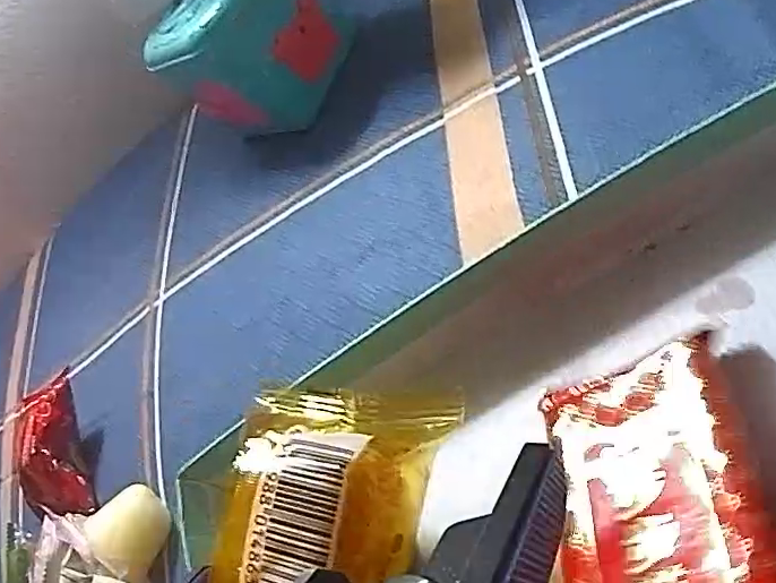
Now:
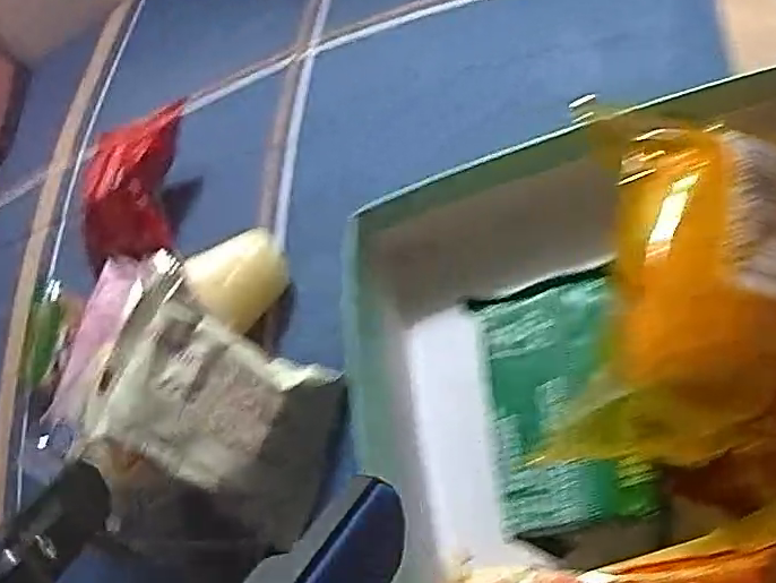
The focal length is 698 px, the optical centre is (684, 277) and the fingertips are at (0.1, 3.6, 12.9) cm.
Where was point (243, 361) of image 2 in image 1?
out of view
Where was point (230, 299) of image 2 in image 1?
[121, 550]
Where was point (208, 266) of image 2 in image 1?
[102, 524]
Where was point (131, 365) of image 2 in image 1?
out of view
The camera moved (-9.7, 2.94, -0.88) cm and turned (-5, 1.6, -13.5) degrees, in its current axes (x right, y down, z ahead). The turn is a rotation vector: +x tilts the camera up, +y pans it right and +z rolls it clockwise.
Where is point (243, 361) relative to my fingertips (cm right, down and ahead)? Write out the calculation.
Match in image 1: out of view, so can't triangulate
Depth ≈ 19.2 cm
Right of the camera ≈ -14.3 cm
Down from the camera ≈ 2.7 cm
Offset = (right, down, depth) − fingertips = (-14.3, 2.7, 19.2) − (0.1, 3.6, 12.9) = (-14.4, -0.9, 6.3) cm
Would closing now pinch that exact spot? no
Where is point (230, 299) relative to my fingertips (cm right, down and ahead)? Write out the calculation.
Match in image 1: (121, 550)
Lens distortion: too large to triangulate
Depth ≈ 21.6 cm
Right of the camera ≈ -16.6 cm
Down from the camera ≈ 0.8 cm
Offset = (right, down, depth) − fingertips = (-16.6, 0.8, 21.6) − (0.1, 3.6, 12.9) = (-16.7, -2.8, 8.7) cm
Would closing now pinch that exact spot? no
